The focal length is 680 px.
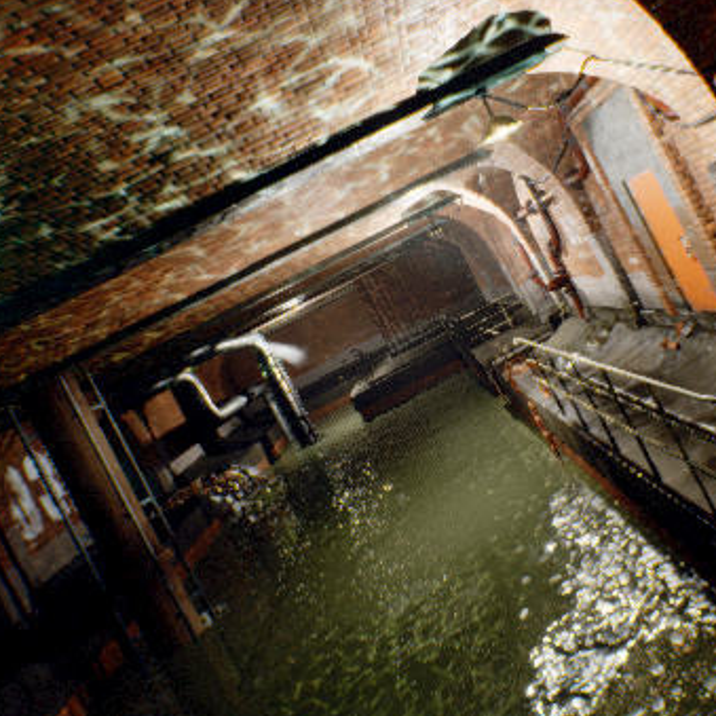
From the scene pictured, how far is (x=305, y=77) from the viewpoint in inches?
200

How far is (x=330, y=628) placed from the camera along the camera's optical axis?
859 inches

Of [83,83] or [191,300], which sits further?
[191,300]

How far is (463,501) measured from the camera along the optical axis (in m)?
26.2

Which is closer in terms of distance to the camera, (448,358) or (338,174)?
(338,174)

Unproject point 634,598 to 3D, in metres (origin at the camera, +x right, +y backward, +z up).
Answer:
(5.03, -12.25, -4.26)

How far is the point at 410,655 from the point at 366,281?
17103 mm

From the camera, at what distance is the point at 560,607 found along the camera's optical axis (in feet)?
50.5

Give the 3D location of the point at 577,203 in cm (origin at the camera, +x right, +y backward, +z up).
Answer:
(376, -1092, 265)

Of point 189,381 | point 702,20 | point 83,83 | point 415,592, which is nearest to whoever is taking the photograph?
point 83,83

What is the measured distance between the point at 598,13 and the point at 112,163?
4189 mm

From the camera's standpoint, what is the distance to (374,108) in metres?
5.98

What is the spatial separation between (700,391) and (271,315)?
20.1 metres

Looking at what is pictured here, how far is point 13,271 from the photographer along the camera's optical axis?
605cm

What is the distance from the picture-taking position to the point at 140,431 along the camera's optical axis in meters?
26.6

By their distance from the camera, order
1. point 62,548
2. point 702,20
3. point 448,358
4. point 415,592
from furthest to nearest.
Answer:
point 448,358 > point 415,592 > point 62,548 > point 702,20

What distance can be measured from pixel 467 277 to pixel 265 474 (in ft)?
40.5

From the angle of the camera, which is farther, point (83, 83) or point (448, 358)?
point (448, 358)

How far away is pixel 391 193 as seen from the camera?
1109cm

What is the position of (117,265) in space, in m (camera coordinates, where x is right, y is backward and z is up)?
(-2.16, -6.47, 0.90)

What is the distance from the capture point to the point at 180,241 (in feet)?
22.1

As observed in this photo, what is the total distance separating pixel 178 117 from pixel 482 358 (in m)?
16.5

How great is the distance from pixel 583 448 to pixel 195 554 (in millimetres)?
14042
